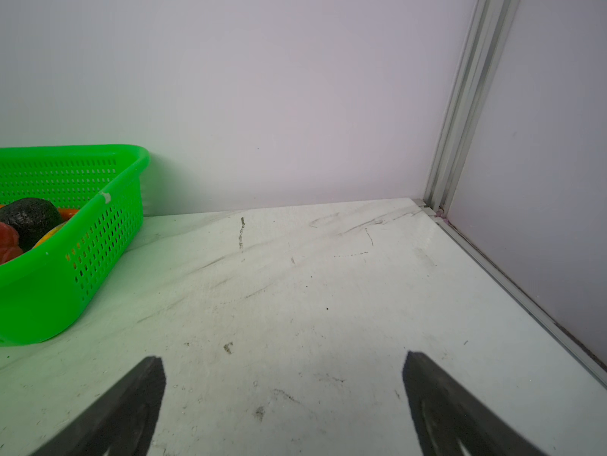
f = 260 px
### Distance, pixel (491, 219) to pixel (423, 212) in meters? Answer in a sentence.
It comes to 0.081 m.

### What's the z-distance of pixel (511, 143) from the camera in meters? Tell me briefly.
0.321 m or so.

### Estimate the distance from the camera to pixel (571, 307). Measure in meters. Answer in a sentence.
Its depth is about 0.260 m.

